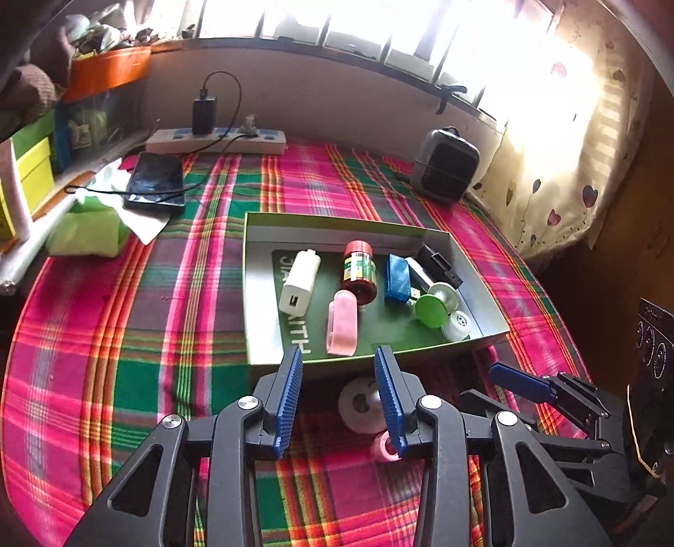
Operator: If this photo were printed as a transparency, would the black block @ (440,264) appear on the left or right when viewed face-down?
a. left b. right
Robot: a
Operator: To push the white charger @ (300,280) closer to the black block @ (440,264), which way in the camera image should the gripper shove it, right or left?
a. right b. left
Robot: a
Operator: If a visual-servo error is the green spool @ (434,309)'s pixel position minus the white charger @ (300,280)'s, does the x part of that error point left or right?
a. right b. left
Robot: a
